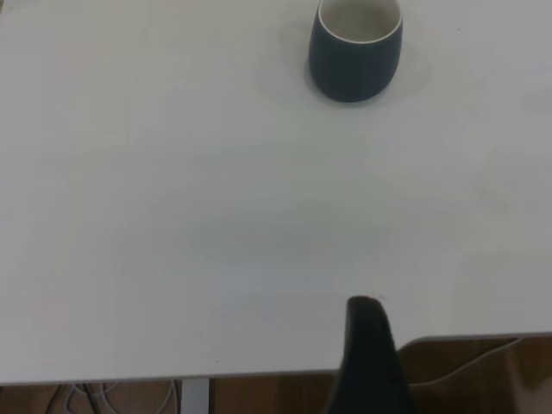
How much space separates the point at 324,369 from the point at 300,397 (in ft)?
2.626

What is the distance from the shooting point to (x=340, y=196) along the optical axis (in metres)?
0.510

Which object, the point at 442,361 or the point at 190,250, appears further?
the point at 442,361

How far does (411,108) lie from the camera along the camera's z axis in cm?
55.3

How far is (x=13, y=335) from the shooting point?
459 millimetres

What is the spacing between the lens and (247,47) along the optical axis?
59.3 cm

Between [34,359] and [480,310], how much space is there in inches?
15.08

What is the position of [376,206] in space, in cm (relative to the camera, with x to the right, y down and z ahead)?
(9.0, -0.6, 50.4)

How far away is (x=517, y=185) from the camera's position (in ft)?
1.677

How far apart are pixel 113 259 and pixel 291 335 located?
178 millimetres

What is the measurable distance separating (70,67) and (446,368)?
1.036m

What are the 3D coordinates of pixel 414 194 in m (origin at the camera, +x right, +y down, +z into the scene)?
(0.127, -0.018, 0.509)

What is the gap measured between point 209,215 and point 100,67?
221mm

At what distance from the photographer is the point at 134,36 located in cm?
60.2

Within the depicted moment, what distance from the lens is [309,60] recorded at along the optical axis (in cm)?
54.9

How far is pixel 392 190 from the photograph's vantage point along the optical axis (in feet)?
1.678

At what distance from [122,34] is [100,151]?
6.09 inches

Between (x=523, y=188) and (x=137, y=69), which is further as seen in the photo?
(x=137, y=69)

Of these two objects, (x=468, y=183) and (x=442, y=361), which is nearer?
(x=468, y=183)

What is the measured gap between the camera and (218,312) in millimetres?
463

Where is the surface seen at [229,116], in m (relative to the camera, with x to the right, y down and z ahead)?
(-0.054, -0.101, 0.553)

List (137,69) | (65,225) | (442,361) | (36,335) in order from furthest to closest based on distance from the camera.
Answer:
(442,361) → (137,69) → (65,225) → (36,335)

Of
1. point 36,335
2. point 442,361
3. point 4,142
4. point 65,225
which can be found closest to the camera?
point 36,335
